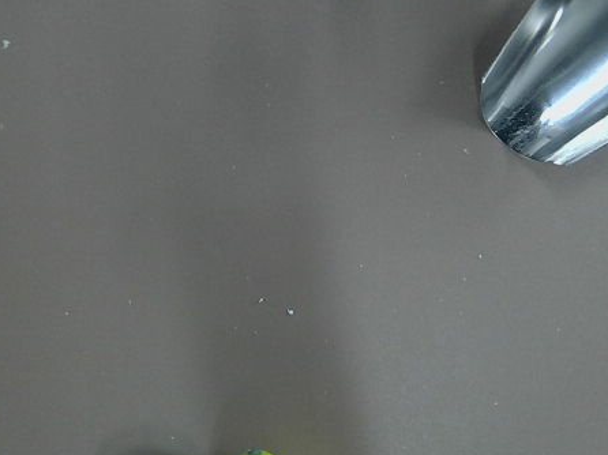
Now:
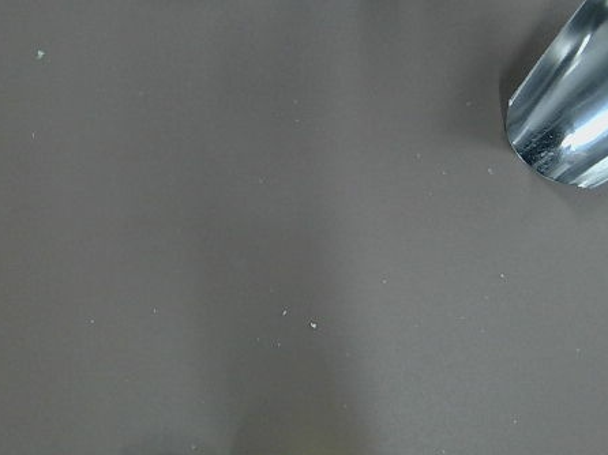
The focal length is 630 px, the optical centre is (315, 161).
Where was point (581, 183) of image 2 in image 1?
[557, 160]
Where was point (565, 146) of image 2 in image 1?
[542, 121]
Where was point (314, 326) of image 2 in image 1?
[291, 313]
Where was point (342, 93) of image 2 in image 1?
[314, 75]
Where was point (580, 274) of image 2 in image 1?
[559, 252]
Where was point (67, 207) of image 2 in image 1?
[37, 199]
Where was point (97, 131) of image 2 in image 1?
[66, 120]
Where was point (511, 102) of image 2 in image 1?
[485, 80]
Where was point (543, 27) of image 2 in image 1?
[516, 4]
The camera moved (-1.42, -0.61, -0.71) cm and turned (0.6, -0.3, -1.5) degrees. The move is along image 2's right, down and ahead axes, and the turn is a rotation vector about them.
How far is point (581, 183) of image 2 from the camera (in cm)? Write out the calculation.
Match in image 1: (557, 160)
Lens distortion: small
Without the rotation = (557, 160) rotated by (-0.6, 0.3, 1.5) degrees = (561, 173)
Shift in x = 561 - 581 = -20 px
Pixels from centre = 561 - 315 = 246 px
Depth = (focal length * move right - pixels from centre * move ahead) / shift = (630 * (-1.42) - 246 * (-0.71)) / (-20) = (-894.6 - (-174.66)) / (-20) = -719.94 / (-20) = 36.0 cm
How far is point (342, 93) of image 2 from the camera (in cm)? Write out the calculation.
Match in image 1: (314, 75)
Lens distortion: small
Without the rotation = (314, 75) rotated by (-0.6, 0.3, 1.5) degrees = (319, 82)
Shift in x = 319 - 342 = -23 px
Pixels from centre = 319 - 315 = 4 px
Depth = (focal length * move right - pixels from centre * move ahead) / shift = (630 * (-1.42) - 4 * (-0.71)) / (-23) = (-894.6 - (-2.84)) / (-23) = -891.76 / (-23) = 38.8 cm
